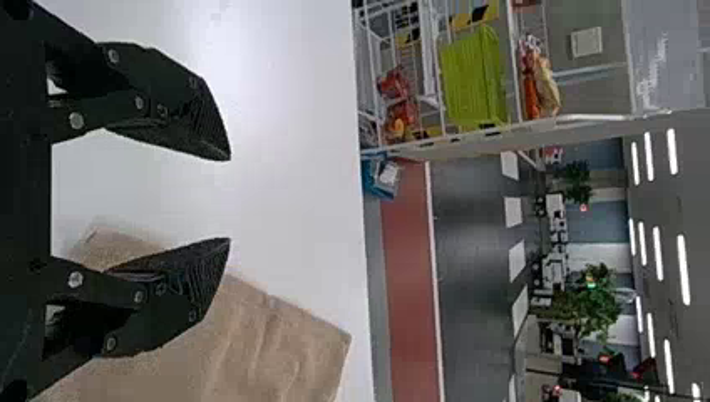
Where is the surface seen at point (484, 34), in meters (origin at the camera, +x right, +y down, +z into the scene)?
(0.470, -0.600, 1.309)

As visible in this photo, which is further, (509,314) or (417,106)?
(509,314)

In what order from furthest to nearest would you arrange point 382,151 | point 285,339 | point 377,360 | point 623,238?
point 623,238, point 377,360, point 382,151, point 285,339

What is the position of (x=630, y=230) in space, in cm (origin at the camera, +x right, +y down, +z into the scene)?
(802.3, 89.9, 1046.7)

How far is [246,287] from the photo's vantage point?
1.108 ft

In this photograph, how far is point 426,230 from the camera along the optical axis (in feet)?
10.00

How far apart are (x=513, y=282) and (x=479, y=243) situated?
2.36m

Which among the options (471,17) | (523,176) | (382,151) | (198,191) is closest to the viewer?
(198,191)

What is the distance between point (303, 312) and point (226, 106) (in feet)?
0.75

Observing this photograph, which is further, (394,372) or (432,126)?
(394,372)

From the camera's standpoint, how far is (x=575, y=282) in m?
8.68

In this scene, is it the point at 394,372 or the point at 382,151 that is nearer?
the point at 382,151

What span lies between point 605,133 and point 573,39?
2.291ft

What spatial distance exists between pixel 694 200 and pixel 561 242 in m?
5.73

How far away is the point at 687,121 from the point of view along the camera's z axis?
196.7 centimetres

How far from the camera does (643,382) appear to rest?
5.06 m

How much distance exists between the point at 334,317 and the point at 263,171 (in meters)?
0.20

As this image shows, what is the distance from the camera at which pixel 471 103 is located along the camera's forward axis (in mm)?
1361

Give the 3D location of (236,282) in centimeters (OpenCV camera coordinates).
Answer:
(-10.7, 7.5, 32.9)

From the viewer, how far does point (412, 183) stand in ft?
9.38

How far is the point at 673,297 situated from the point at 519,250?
10.986 ft

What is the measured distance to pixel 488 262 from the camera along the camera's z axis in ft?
15.95

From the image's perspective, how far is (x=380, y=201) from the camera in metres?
2.39
